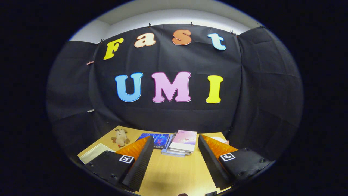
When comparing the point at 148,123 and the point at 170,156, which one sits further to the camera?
the point at 148,123

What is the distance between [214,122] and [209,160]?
86.5 centimetres

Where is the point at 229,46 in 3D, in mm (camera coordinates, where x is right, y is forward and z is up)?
(594, 665, 707)

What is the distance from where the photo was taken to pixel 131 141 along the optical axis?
24.45 inches

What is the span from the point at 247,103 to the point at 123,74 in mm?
1357

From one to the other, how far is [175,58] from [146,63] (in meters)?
0.286

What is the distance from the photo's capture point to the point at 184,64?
28.87 inches

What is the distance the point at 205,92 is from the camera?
781 millimetres

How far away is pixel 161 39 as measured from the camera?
67.7 cm

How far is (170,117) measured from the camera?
0.836 metres

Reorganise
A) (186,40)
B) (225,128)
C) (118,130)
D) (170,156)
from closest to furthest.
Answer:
(170,156) → (186,40) → (118,130) → (225,128)

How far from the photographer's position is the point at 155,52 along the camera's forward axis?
2.362 ft

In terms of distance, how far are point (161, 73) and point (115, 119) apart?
0.850 m

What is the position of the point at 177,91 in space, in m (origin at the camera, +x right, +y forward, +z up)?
(0.009, 0.783, 0.110)

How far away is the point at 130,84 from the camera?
0.796 m

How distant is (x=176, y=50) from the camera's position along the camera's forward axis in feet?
2.317

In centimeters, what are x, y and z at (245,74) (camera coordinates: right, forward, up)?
(75.2, 70.8, 34.1)

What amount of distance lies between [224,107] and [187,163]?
68.8 cm

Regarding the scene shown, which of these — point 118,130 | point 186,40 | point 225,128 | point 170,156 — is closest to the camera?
point 170,156

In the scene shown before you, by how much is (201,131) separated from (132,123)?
0.765m

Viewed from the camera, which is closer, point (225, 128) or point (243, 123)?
point (243, 123)

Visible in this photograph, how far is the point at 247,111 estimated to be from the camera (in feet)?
2.358

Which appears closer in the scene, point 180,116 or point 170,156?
point 170,156
